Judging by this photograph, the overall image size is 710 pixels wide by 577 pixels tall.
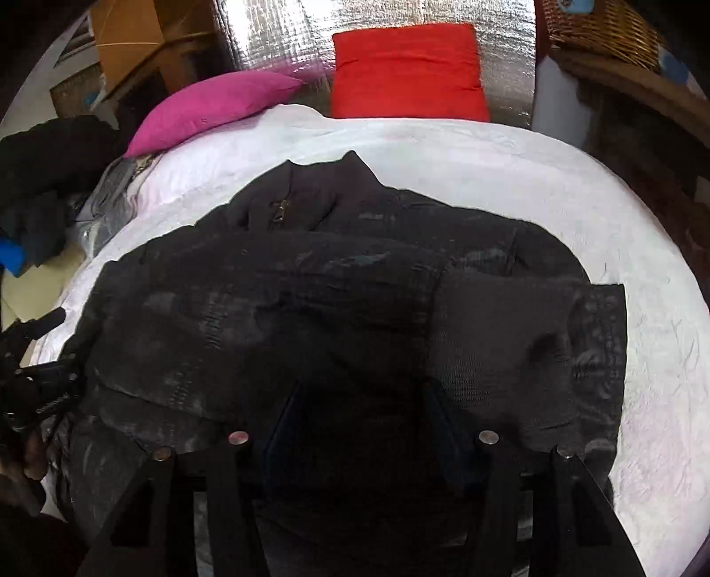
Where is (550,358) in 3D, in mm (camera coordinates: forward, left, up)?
(111, -95, -23)

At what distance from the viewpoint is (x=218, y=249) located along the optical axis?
0.178 m

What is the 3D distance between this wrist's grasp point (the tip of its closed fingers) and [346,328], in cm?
3.0

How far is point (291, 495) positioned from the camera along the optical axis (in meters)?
0.100

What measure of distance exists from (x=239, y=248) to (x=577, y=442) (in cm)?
23.6

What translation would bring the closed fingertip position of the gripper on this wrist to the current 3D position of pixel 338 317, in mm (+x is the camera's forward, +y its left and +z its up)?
(8, 11, 34)

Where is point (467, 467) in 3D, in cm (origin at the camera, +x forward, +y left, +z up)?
(6.5, -3.1, -4.4)

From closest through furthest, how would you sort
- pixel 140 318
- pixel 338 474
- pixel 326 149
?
1. pixel 338 474
2. pixel 140 318
3. pixel 326 149

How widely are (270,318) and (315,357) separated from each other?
0.115ft

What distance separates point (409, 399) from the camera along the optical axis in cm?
12.0

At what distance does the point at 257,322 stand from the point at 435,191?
204mm

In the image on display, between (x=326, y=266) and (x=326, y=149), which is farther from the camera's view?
(x=326, y=149)

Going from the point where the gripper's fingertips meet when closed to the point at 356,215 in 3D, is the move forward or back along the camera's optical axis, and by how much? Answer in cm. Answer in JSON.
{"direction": "forward", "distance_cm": 7.0}

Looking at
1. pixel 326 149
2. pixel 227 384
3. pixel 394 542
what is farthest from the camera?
pixel 326 149

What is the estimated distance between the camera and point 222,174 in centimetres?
40.7

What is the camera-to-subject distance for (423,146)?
1.025 ft

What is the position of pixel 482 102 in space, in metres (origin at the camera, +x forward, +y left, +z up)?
(0.450, -0.286, 0.488)

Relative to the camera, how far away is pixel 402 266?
0.435 feet

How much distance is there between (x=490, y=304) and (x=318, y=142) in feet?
1.347

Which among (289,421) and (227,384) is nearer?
(289,421)

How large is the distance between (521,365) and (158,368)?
0.682 feet

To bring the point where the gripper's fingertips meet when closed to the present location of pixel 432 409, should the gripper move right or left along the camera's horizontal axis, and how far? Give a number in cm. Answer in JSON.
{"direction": "right", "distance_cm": 2.7}

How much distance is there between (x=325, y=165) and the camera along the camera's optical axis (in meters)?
0.268

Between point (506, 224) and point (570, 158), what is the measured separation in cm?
31.7

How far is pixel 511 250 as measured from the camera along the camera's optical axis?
0.157m

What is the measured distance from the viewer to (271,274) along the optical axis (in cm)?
14.6

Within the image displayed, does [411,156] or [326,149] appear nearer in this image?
[411,156]
